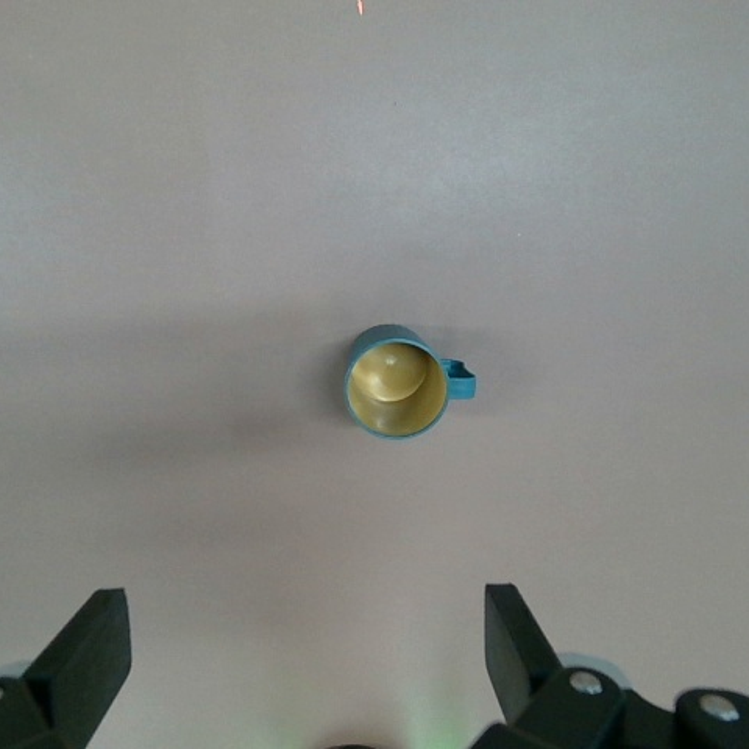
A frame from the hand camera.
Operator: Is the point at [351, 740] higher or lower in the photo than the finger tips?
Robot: Lower.
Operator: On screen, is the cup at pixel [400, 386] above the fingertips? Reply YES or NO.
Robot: YES.
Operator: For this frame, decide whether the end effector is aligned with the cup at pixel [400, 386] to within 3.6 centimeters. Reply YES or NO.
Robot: NO.
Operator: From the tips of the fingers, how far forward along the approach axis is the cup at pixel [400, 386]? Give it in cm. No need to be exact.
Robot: 40 centimeters.
